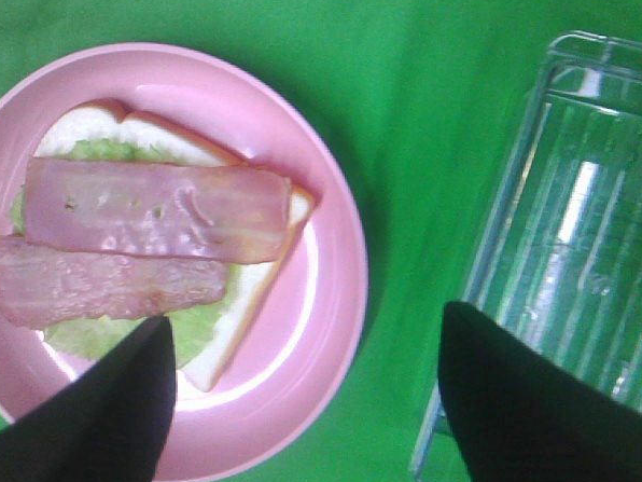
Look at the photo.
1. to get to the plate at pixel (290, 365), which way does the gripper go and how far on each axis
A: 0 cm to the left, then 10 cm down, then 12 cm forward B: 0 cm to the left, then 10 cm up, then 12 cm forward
A
